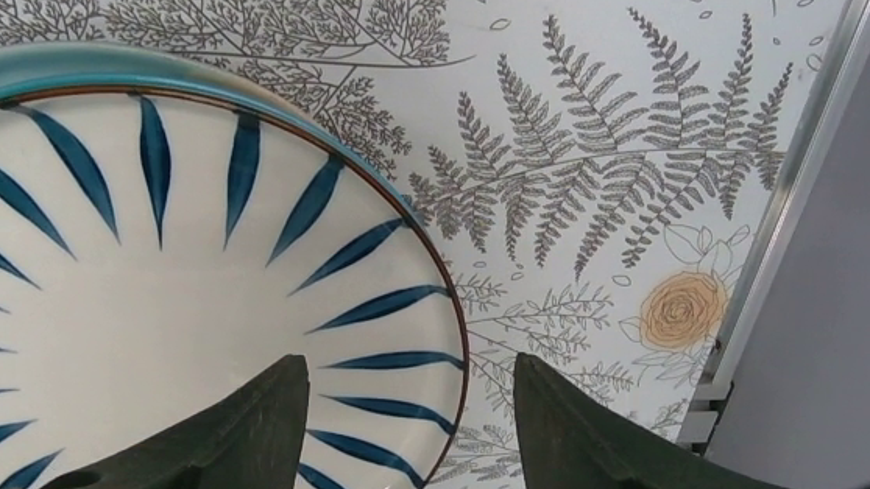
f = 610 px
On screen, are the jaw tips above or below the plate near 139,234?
below
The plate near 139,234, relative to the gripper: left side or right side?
left
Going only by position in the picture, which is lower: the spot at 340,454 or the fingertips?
the spot at 340,454
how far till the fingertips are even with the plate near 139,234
52 millimeters
